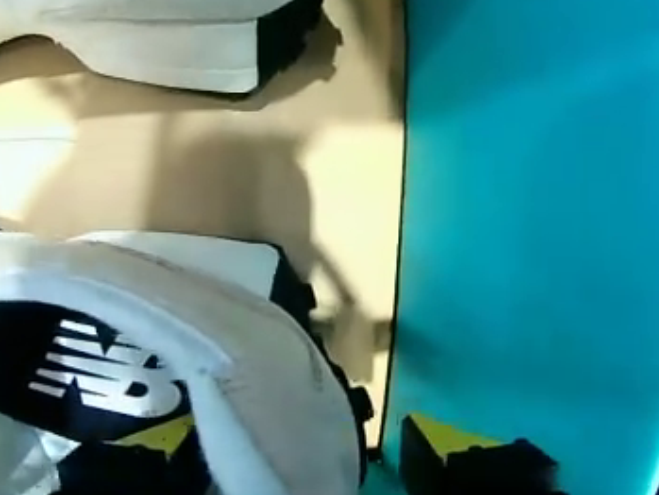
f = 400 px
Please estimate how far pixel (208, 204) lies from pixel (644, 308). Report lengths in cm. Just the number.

14.9

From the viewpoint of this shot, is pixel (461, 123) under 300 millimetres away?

Yes

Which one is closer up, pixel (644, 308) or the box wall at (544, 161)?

pixel (644, 308)

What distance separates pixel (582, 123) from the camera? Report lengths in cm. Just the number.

7.9

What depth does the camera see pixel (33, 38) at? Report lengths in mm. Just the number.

130

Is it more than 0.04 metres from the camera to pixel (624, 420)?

Yes

